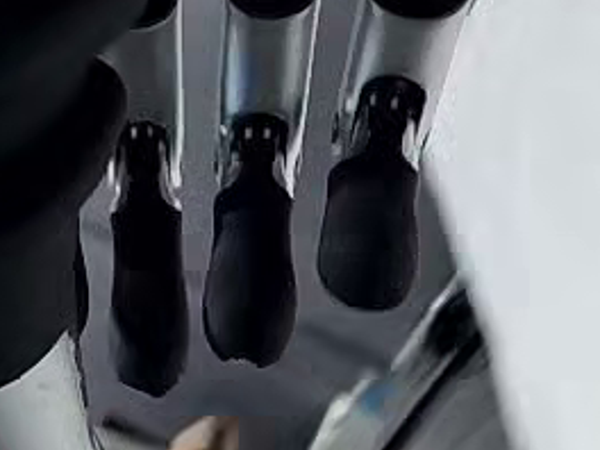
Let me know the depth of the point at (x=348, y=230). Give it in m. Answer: 0.142
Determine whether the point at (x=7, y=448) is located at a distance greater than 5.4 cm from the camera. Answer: yes
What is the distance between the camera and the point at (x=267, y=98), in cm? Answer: 15.2
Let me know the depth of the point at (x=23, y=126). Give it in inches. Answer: 2.4
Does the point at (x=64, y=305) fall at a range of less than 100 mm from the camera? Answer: yes
